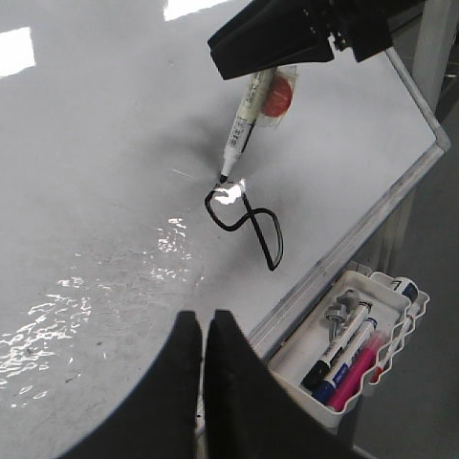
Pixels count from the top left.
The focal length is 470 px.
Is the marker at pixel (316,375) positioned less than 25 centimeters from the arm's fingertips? no
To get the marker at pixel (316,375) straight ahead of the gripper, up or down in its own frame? down
